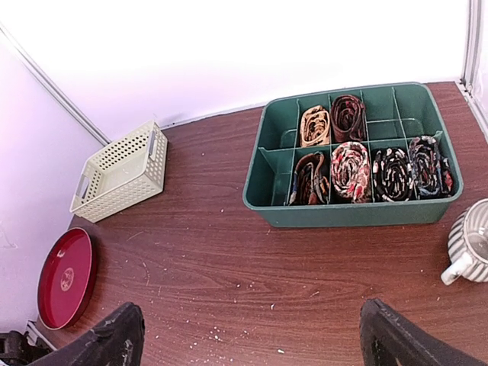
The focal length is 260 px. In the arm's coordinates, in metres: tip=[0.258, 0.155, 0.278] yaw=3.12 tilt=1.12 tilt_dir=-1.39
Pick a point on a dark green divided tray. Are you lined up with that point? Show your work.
Dark green divided tray: at (358, 216)
Spot straight below the gripper: (330, 339)
Gap right in the image ≈ 0.066 m
Gap up in the image ≈ 0.149 m
Image right, in the arm's axes = (cos(yaw), sin(yaw)) = (cos(3.12), sin(3.12)) = (-1.000, 0.022)
Image up, in the arm's axes = (-sin(yaw), cos(yaw)) = (-0.022, -1.000)
Move = gap right × image right + gap up × image up = 0.066 × (-1.000, 0.022) + 0.149 × (-0.022, -1.000) = (-0.069, -0.148) m
Target = tip + move = (0.258, 0.155) + (-0.069, -0.148) = (0.189, 0.007) m
Length of the move = √((-0.069)² + (-0.148)²) = 0.163 m
Lined up (within 0.02 m)? 0.163 ≥ 0.02, so no
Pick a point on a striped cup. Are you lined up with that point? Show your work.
Striped cup: at (469, 244)
Spot straight below the gripper: (330, 339)
Gap right in the image ≈ 0.188 m
Gap up in the image ≈ 0.059 m
Image right, in the arm's axes = (cos(yaw), sin(yaw)) = (cos(3.12), sin(3.12)) = (-1.000, 0.022)
Image up, in the arm's axes = (-sin(yaw), cos(yaw)) = (-0.022, -1.000)
Move = gap right × image right + gap up × image up = 0.188 × (-1.000, 0.022) + 0.059 × (-0.022, -1.000) = (-0.189, -0.055) m
Target = tip + move = (0.258, 0.155) + (-0.189, -0.055) = (0.069, 0.100) m
Length of the move = √((-0.189)² + (-0.055)²) = 0.197 m
Lined up (within 0.02 m)? 0.197 ≥ 0.02, so no
